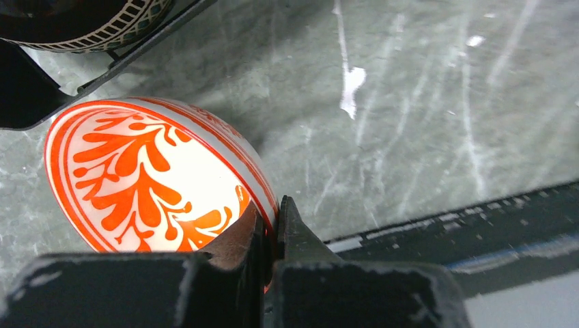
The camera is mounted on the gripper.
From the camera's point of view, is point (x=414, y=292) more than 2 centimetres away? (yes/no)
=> Yes.
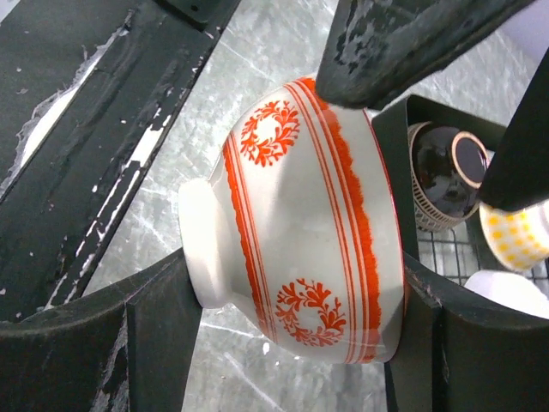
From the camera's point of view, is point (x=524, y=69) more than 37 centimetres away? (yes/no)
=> Yes.
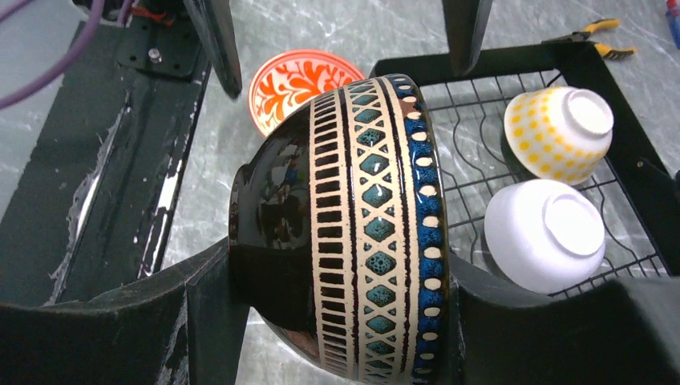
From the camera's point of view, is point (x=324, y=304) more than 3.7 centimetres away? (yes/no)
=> Yes.
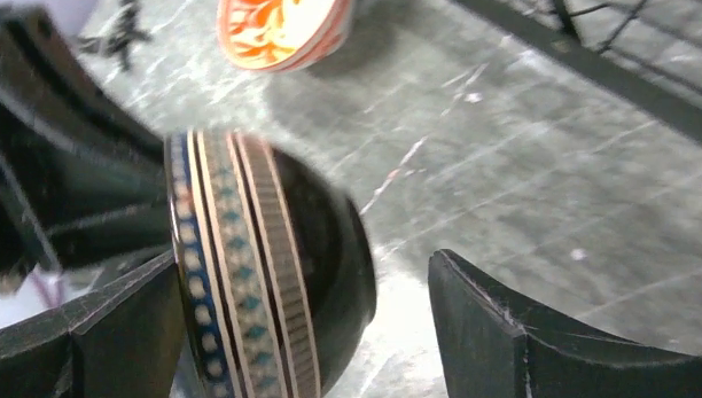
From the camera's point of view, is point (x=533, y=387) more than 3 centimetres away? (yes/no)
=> Yes.
